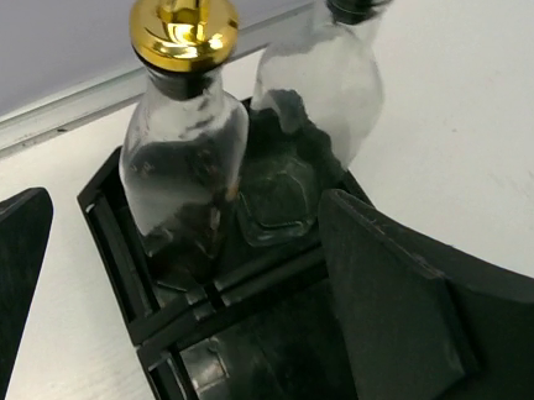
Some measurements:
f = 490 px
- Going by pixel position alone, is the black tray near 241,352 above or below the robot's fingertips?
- below
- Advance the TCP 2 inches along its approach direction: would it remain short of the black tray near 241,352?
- no
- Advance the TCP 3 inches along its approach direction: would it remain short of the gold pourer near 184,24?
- no
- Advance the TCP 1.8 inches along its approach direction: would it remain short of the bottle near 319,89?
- yes
